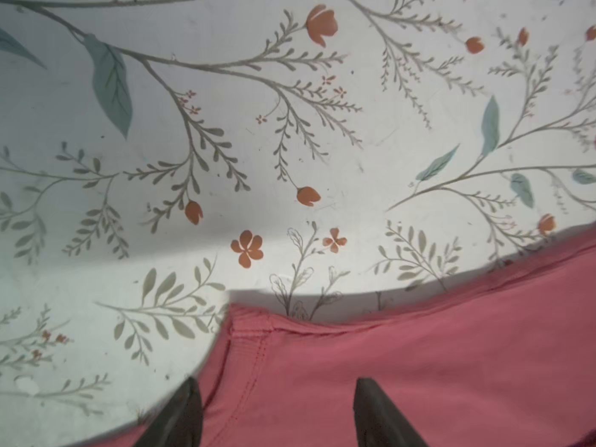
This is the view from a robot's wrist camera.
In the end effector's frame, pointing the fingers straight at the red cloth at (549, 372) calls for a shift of 0.17m right and 0.06m down.
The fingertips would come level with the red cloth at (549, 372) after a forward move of 0.06m.
